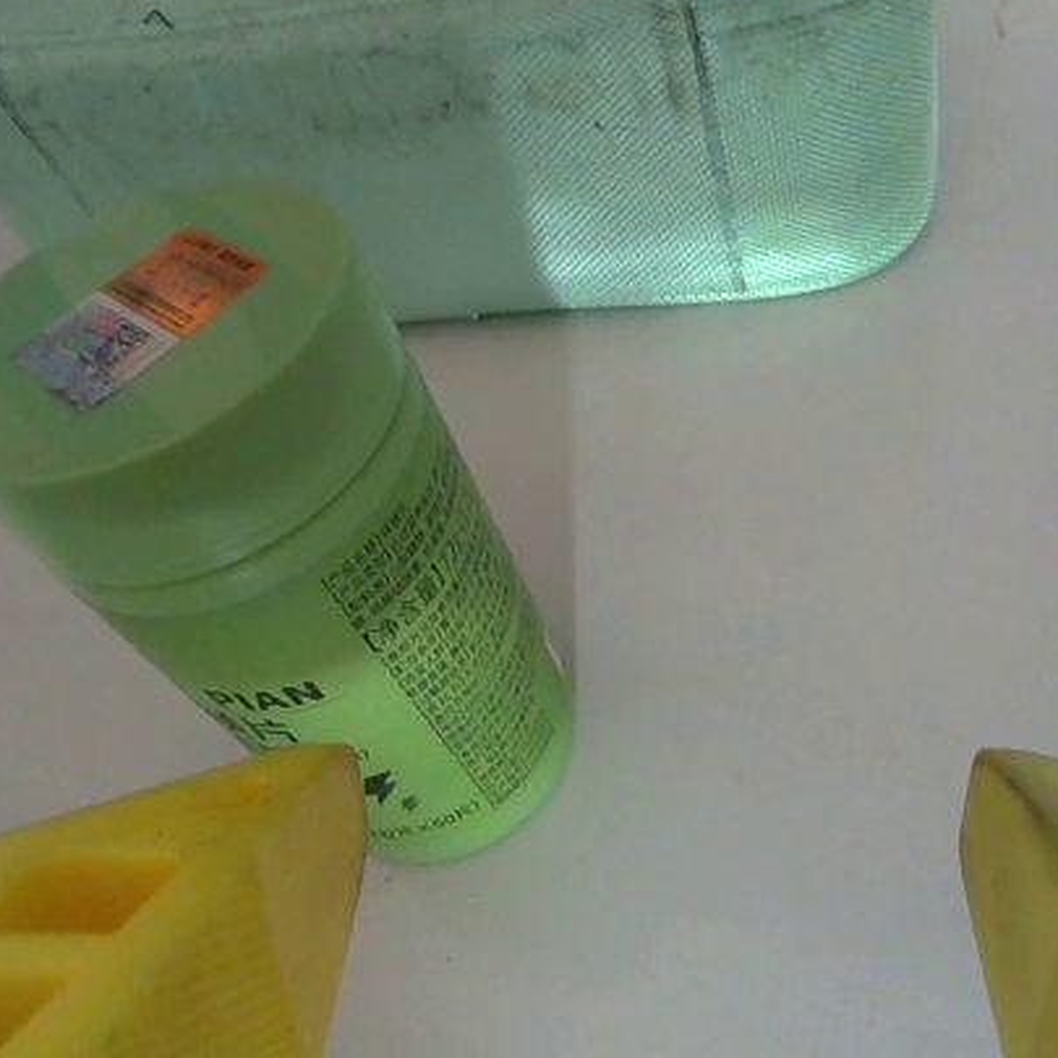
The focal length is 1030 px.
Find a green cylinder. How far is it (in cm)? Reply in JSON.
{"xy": [181, 398], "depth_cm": 10.0}
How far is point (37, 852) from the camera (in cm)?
7.1
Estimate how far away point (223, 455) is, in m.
0.101
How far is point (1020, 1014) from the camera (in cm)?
8.1
